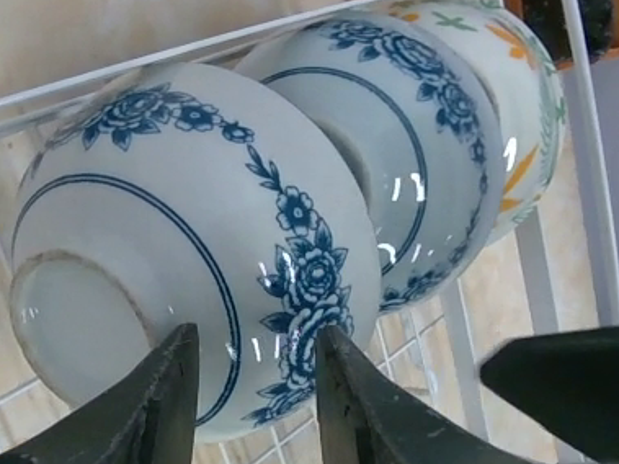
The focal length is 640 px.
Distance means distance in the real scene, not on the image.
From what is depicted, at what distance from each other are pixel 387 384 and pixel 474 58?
16.1cm

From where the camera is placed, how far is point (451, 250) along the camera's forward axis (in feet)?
0.709

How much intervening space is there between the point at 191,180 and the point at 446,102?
9.3cm

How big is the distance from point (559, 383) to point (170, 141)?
0.108 meters

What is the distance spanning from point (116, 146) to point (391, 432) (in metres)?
0.103

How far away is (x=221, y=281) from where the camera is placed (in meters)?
0.152

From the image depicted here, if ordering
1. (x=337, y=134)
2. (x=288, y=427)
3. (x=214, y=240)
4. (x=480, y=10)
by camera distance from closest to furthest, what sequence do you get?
(x=214, y=240) < (x=337, y=134) < (x=480, y=10) < (x=288, y=427)

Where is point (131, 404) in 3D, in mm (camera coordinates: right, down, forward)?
(-27, 26, 94)

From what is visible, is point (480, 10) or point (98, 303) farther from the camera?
point (480, 10)

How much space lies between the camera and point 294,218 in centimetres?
15.9

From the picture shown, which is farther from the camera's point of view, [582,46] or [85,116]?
[582,46]

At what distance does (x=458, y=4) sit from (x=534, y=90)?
45 millimetres

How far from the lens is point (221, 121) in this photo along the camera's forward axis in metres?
0.161

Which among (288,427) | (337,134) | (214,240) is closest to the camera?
(214,240)

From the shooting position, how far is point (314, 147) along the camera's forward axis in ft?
0.563

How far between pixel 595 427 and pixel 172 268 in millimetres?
108

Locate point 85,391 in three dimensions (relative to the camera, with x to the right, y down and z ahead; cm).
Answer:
(-5.9, 4.2, 16.2)

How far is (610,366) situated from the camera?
148 mm

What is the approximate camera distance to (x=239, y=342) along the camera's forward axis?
0.515 feet

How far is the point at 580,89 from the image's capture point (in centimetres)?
26.4

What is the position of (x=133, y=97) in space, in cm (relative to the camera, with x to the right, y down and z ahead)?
(-4.6, -3.5, 16.4)

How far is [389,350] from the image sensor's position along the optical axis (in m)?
0.402

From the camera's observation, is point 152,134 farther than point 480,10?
No
